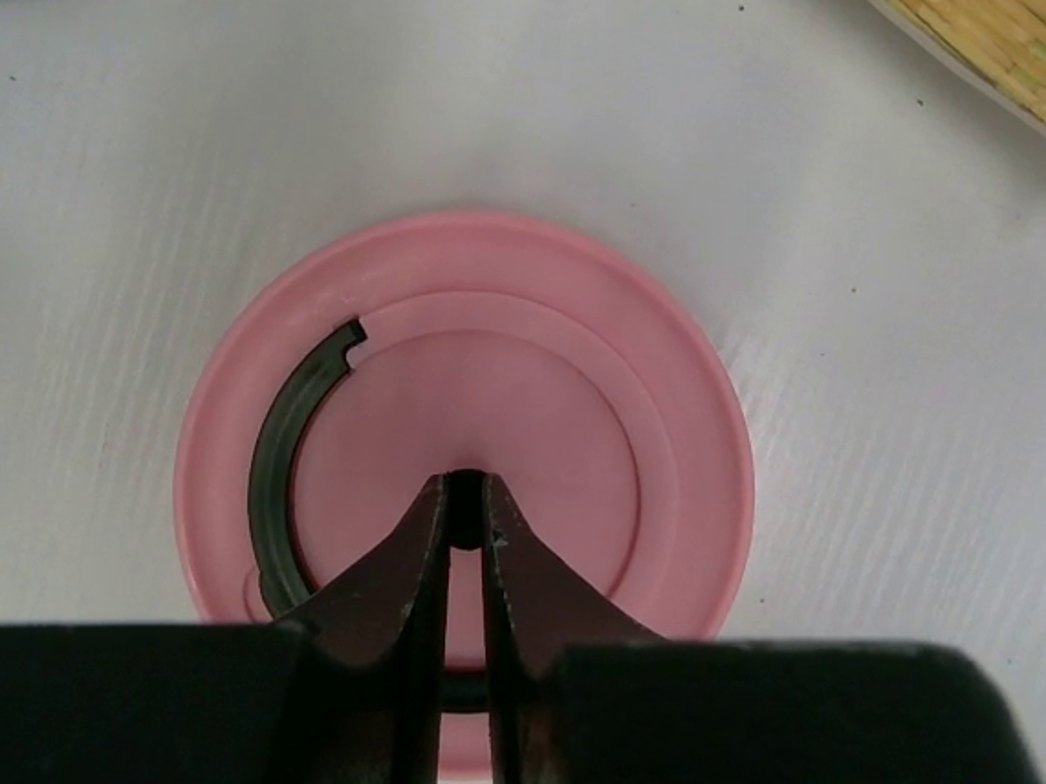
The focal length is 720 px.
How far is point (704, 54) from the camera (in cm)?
16.0
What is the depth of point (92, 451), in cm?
16.8
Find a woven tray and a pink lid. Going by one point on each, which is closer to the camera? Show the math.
Woven tray: at (984, 6), depth ~ 13.6 cm
Pink lid: at (524, 356), depth ~ 16.2 cm
Comparison: 13.6 < 16.2
Answer: woven tray
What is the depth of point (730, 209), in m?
0.163
